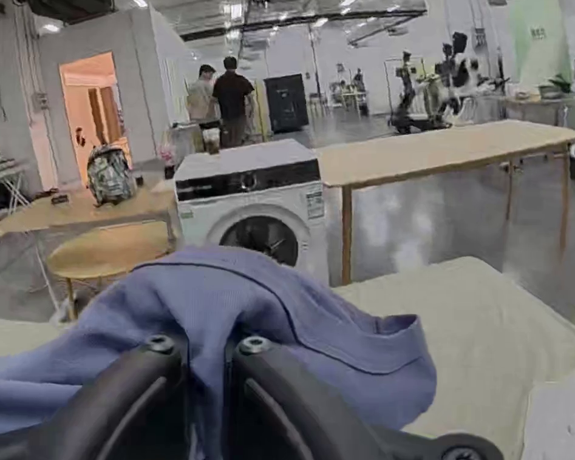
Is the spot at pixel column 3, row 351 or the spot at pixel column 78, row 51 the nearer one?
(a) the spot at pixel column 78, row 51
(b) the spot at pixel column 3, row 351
b
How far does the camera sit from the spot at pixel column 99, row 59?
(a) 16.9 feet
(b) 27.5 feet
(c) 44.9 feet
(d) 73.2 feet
a
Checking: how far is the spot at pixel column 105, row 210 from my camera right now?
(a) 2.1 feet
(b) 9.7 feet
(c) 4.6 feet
c
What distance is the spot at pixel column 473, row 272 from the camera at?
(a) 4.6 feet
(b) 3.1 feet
b
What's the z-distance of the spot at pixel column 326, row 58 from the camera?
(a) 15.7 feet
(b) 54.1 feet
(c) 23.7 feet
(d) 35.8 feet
c
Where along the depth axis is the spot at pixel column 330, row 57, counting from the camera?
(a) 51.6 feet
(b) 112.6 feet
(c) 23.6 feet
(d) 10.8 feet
c
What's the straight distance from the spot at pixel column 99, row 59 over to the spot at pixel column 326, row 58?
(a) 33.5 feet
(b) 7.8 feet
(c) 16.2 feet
c
